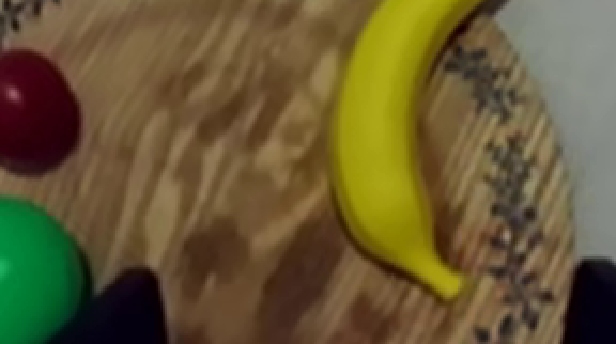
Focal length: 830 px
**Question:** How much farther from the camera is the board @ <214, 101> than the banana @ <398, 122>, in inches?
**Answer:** 2.1

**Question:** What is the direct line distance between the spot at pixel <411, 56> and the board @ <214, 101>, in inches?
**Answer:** 3.8

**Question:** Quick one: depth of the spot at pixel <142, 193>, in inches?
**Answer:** 14.6

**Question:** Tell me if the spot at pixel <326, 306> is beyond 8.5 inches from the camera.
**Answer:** yes

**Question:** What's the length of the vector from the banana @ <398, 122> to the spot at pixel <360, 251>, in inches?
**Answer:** 2.3

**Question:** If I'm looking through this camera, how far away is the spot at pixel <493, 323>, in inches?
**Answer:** 12.6

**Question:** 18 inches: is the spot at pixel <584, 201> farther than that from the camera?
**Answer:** no

